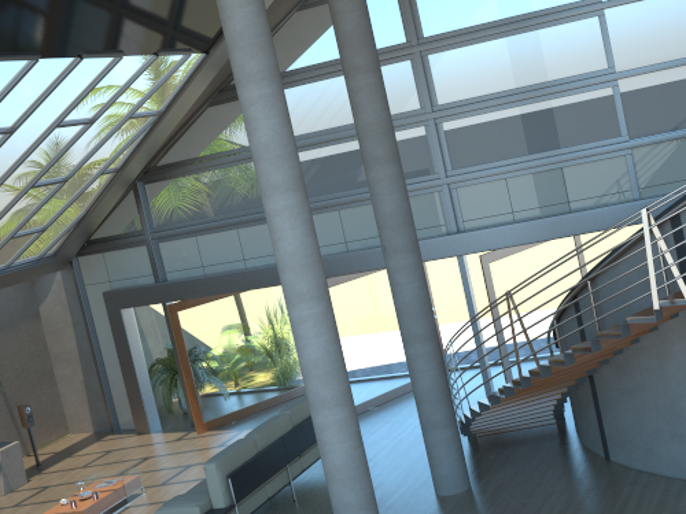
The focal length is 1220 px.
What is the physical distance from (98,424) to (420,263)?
944cm

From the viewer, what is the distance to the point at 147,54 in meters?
14.4

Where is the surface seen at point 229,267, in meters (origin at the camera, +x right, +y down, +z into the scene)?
(-1.63, 0.16, 17.91)

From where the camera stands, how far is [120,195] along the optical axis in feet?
59.8

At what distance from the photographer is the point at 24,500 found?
16.6 m

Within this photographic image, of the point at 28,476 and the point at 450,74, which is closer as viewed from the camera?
the point at 450,74

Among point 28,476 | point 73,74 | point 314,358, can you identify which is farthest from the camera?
point 28,476

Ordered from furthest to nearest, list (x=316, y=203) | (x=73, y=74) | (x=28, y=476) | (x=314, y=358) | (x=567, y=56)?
(x=28, y=476)
(x=316, y=203)
(x=567, y=56)
(x=73, y=74)
(x=314, y=358)

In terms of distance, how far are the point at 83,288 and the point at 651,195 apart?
924 cm

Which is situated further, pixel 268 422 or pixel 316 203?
pixel 316 203

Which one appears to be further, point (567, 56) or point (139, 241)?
point (139, 241)

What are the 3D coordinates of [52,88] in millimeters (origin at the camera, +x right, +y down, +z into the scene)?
(-3097, -1812, 13346)

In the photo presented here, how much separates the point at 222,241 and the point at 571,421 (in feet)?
20.2

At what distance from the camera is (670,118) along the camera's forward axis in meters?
15.0

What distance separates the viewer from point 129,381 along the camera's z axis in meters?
19.0

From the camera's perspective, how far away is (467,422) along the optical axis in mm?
12690

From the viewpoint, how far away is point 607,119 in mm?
15257

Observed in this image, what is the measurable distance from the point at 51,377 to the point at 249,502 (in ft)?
27.5

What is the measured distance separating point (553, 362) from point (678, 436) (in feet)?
5.29

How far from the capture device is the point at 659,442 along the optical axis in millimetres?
11429

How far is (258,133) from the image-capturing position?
10012 mm

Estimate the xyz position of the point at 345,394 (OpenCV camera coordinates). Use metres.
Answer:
(0.02, 1.15, 10.26)

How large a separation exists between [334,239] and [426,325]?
485 cm
